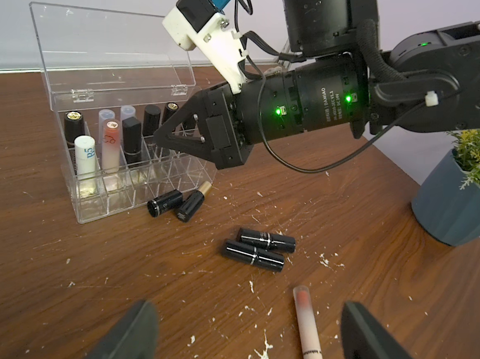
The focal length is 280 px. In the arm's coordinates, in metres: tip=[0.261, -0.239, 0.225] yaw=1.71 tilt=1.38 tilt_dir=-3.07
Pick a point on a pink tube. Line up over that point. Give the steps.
Pink tube: at (306, 330)
Going straight down, the gripper lands: below the image
Gap right in the image ≈ 0.135 m
Gap up in the image ≈ 0.077 m
Image right, in the arm's axes = (cos(yaw), sin(yaw)) = (cos(1.71), sin(1.71)) = (-0.139, 0.990)
Image up, in the arm's axes = (-sin(yaw), cos(yaw)) = (-0.990, -0.139)
Move = gap right × image right + gap up × image up = 0.135 × (-0.139, 0.990) + 0.077 × (-0.990, -0.139) = (-0.095, 0.123) m
Goal = tip + move = (0.261, -0.239) + (-0.095, 0.123) = (0.166, -0.116) m
Distance to move = √((-0.095)² + 0.123²) = 0.155 m
Lined up to begin with (within 0.02 m)? 0.155 ≥ 0.02, so no
